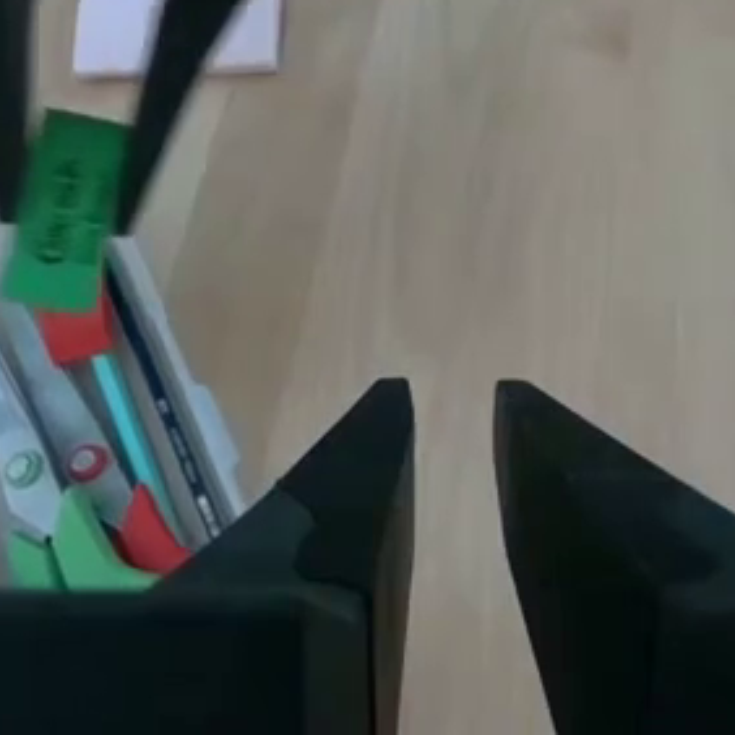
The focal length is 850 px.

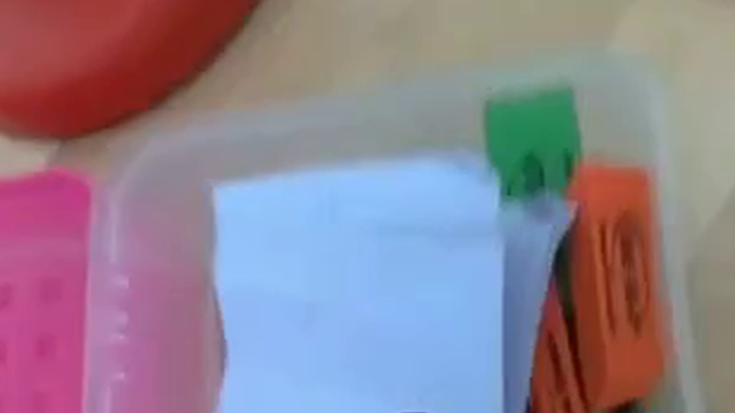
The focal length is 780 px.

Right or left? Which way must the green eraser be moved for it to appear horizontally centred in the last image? left
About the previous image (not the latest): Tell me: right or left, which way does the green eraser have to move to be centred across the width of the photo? right
